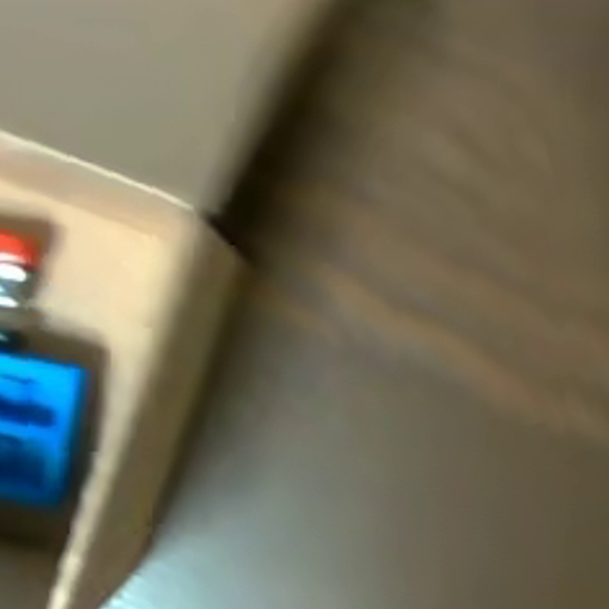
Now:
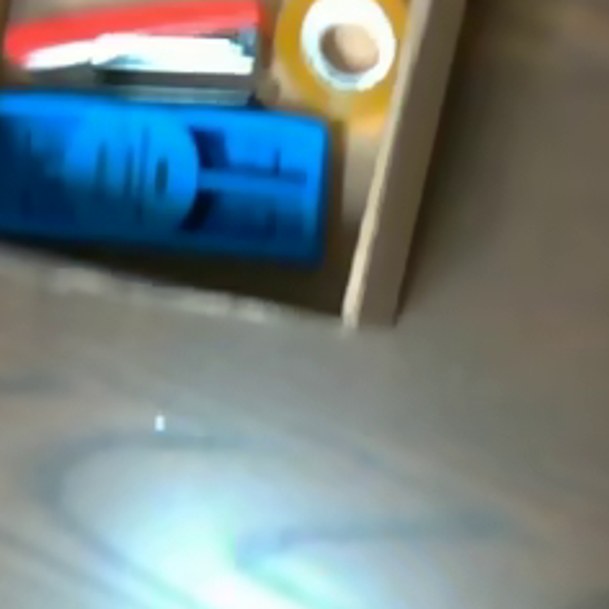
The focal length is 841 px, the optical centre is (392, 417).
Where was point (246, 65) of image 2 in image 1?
[3, 297]
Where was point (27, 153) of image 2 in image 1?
out of view
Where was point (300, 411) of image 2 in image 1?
out of view
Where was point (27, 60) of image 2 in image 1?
out of view
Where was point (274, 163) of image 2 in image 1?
[24, 400]
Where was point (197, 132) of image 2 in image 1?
out of view
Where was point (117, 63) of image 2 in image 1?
out of view
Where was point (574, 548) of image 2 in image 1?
out of view
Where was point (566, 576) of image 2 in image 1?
out of view
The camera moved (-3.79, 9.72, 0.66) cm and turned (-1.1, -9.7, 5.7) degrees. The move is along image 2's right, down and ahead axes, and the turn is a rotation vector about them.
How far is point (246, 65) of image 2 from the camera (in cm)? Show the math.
In image 1: (3, 297)
Lens distortion: small
Without the rotation = (3, 297) rotated by (1.1, 9.7, -5.7) degrees = (154, 318)
Parallax in y = 318 − 65 = 253 px
Pixels from centre = 318 − 417 = -99 px
Depth = (focal length × move down − pixels from centre × move ahead) / parallax = (841 × 9.72 − (-99) × 0.66) / 253 = (8174.52 − (-65.34)) / 253 = 8239.86 / 253 = 32.6 cm
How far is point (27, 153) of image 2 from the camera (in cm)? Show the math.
In image 1: out of view, so can't triangulate
Estimated depth ≈ 33.5 cm
